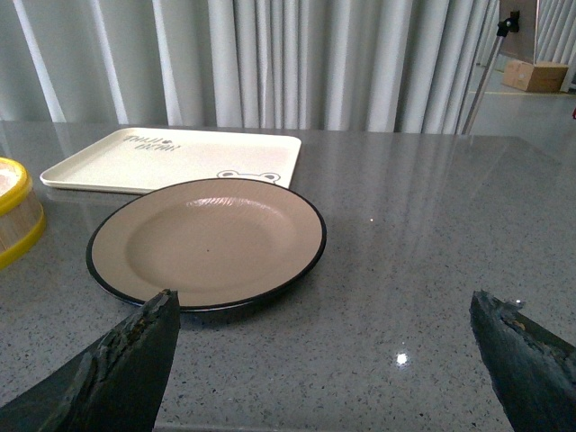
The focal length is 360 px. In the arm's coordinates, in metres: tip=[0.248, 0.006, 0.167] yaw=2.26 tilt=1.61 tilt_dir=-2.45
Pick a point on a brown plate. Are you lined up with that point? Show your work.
Brown plate: at (225, 242)
Spot straight below the gripper: below the picture
Error right in the picture: about -0.079 m
Error up in the picture: about 0.249 m
Picture right, in the arm's axes = (cos(yaw), sin(yaw)) = (cos(2.26), sin(2.26)) = (-0.636, 0.772)
Picture up, in the arm's axes = (-sin(yaw), cos(yaw)) = (-0.772, -0.636)
Move = error right * picture right + error up * picture up = -0.079 * (-0.636, 0.772) + 0.249 * (-0.772, -0.636) = (-0.142, -0.219) m
Goal = tip + move = (0.248, 0.006) + (-0.142, -0.219) = (0.106, -0.213) m
Length of the move = sqrt((-0.142)^2 + (-0.219)^2) = 0.261 m
Lined up (within 0.02 m)? 0.261 >= 0.02, so no
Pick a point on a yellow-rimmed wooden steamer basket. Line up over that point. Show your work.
Yellow-rimmed wooden steamer basket: at (22, 220)
Spot straight below the gripper: below the picture
Error right in the picture: about -0.299 m
Error up in the picture: about 0.258 m
Picture right, in the arm's axes = (cos(yaw), sin(yaw)) = (cos(2.26), sin(2.26)) = (-0.636, 0.772)
Picture up, in the arm's axes = (-sin(yaw), cos(yaw)) = (-0.772, -0.636)
Move = error right * picture right + error up * picture up = -0.299 * (-0.636, 0.772) + 0.258 * (-0.772, -0.636) = (-0.009, -0.395) m
Goal = tip + move = (0.248, 0.006) + (-0.009, -0.395) = (0.239, -0.389) m
Length of the move = sqrt((-0.009)^2 + (-0.395)^2) = 0.395 m
Already lined up (within 0.02 m)? 0.395 >= 0.02, so no
